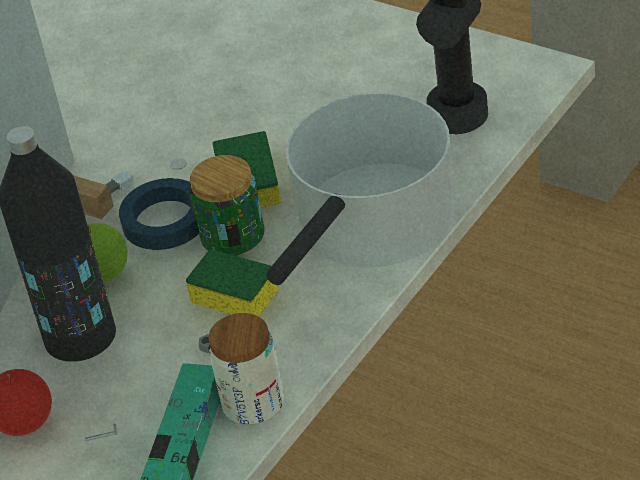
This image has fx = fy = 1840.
distance between the pot at x=368, y=164 and the jar at x=226, y=205: 0.24 m.
d(the plug at x=120, y=181, the sponge at x=230, y=284): 0.29 m.
camera depth of the jar at x=226, y=205: 2.22 m.
viewer distance to the plug at x=120, y=181: 2.40 m.
the sponge at x=230, y=284 depth from viewpoint: 2.18 m.
